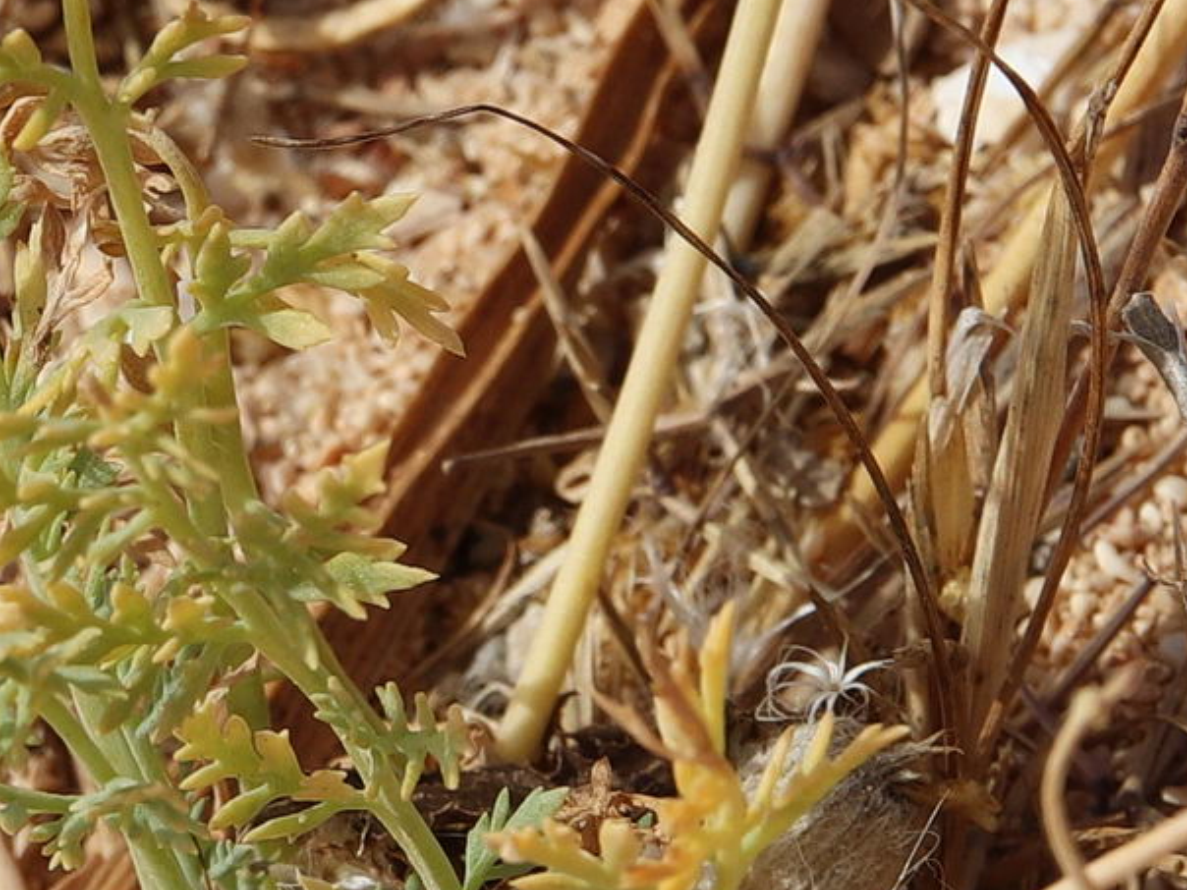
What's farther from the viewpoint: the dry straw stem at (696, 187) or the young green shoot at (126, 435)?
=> When the dry straw stem at (696, 187) and the young green shoot at (126, 435) are compared by camera distance, the farther is the dry straw stem.
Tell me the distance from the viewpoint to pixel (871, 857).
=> From where the picture was taken, pixel (871, 857) is about 132 mm away.
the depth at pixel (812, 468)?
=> The distance between the camera and pixel (812, 468) comes out to 153 mm.
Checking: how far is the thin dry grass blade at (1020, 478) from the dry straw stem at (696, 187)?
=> In the real scene, the thin dry grass blade at (1020, 478) and the dry straw stem at (696, 187) are separated by 18 mm, point to point.
